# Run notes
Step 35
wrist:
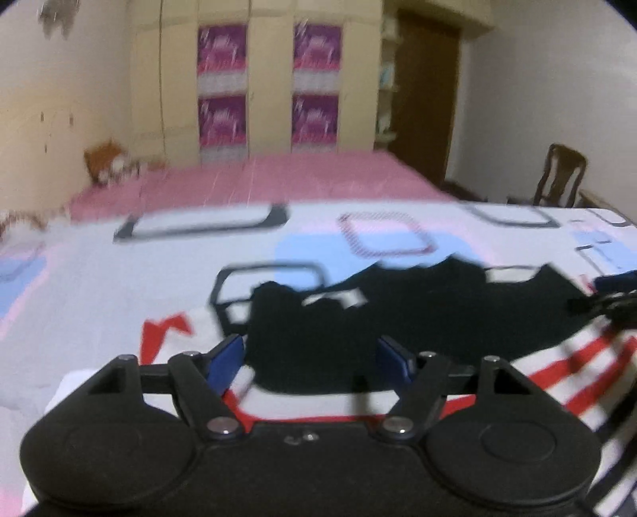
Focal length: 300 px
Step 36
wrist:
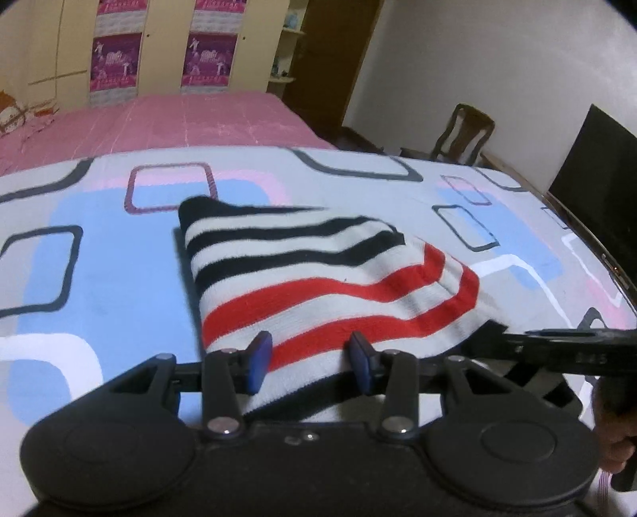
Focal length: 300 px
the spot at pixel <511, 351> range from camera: 0.18 m
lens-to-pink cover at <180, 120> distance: 1.14 m
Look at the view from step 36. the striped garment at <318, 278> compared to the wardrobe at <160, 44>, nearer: the striped garment
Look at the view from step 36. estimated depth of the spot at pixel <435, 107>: 2.26 m
